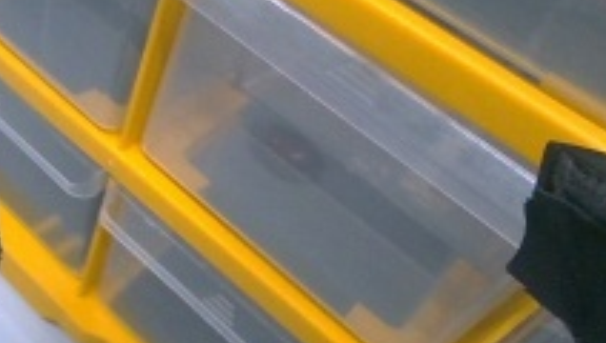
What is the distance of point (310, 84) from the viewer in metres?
0.150

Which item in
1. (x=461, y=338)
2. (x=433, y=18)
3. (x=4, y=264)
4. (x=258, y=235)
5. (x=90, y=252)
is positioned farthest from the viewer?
(x=4, y=264)

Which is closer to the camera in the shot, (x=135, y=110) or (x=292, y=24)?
(x=292, y=24)

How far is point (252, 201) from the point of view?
0.633 ft

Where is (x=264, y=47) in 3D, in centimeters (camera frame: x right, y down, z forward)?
(-1.0, -3.1, 15.3)

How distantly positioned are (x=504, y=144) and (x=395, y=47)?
3.0 centimetres

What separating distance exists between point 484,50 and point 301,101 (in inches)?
1.90

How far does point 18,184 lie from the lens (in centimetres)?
26.3

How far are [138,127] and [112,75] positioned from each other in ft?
0.063

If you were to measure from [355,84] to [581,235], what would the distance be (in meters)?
0.067

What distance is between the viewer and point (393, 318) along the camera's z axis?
0.184 metres

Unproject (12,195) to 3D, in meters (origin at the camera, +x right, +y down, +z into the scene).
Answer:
(-0.135, 0.012, 0.272)

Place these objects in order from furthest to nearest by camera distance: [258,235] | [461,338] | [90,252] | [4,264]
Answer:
[4,264] → [90,252] → [258,235] → [461,338]

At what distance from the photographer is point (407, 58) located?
14.1 centimetres

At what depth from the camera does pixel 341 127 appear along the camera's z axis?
6.47 inches

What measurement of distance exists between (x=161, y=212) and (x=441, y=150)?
0.341 feet

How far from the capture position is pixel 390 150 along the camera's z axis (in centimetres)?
14.6

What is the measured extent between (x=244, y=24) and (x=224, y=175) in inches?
2.24

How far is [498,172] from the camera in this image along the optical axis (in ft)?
0.459

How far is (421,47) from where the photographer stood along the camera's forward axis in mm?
139

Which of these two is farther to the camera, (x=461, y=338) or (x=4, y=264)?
(x=4, y=264)

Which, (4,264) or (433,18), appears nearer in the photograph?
(433,18)

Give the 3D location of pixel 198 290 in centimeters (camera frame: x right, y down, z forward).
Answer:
(-3.6, 4.0, 20.9)
